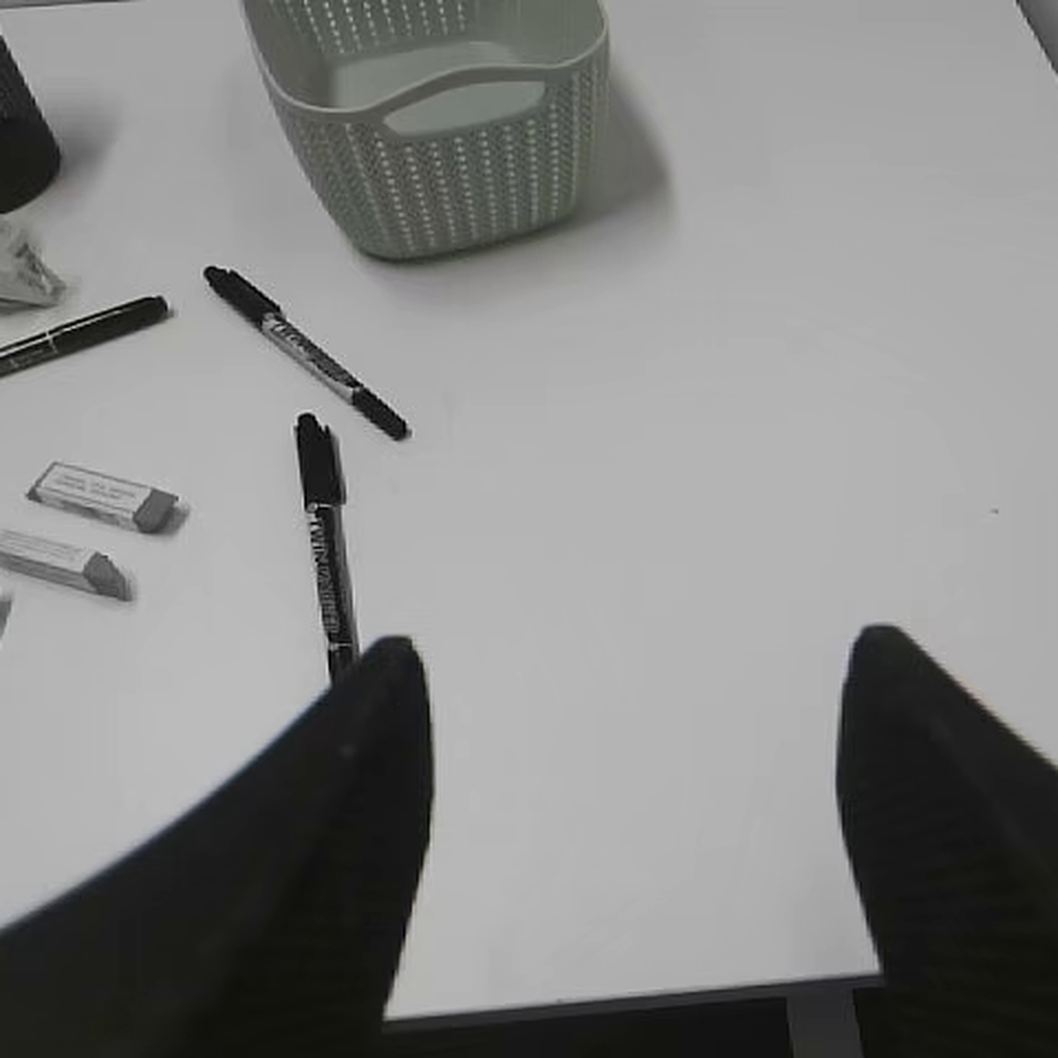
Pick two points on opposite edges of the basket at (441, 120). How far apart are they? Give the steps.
Actual size ≈ 13.5 cm
Edges: (285, 130), (600, 130)
Size in the image = 600 − 285 = 315 px
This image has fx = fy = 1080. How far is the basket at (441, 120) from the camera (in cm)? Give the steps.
Depth = focal length × actual size ÷ size in the image = 1080 × 13.5 ÷ 315 = 46.3 cm
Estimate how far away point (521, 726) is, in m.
0.37
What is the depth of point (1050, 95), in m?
0.58
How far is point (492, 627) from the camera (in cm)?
39.4
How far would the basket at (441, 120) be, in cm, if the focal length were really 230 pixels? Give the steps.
Depth = focal length × actual size ÷ size in the image = 230 × 13.5 ÷ 315 = 9.9 cm
